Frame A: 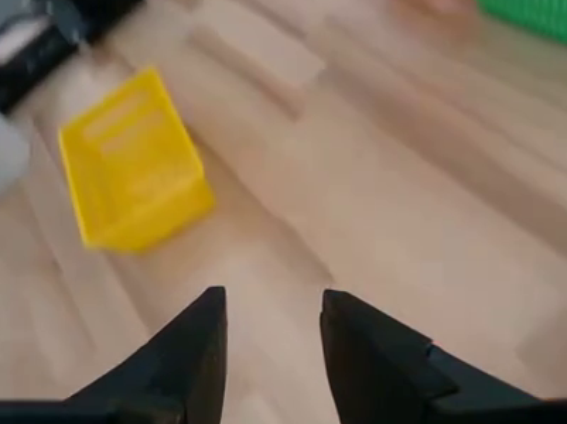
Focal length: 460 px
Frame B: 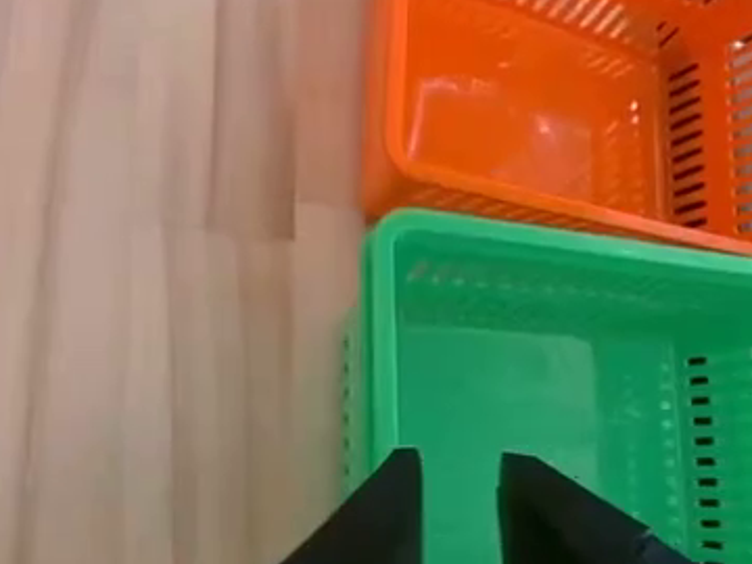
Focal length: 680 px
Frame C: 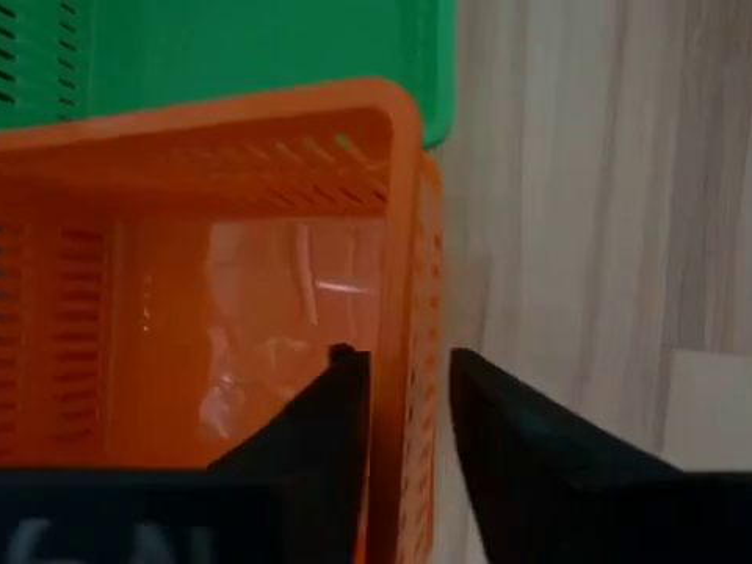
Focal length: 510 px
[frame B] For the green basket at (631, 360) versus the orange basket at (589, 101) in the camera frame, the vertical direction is down.
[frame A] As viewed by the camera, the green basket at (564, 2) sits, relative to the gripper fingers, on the right.
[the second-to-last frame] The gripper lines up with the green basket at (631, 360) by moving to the right.
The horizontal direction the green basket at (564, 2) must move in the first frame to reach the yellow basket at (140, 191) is left.
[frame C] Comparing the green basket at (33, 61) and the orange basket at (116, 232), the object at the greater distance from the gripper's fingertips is the green basket.
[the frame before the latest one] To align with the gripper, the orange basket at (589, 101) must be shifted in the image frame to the left.
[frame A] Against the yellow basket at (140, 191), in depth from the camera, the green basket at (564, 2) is closer.
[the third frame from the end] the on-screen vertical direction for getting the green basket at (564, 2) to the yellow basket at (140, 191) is down
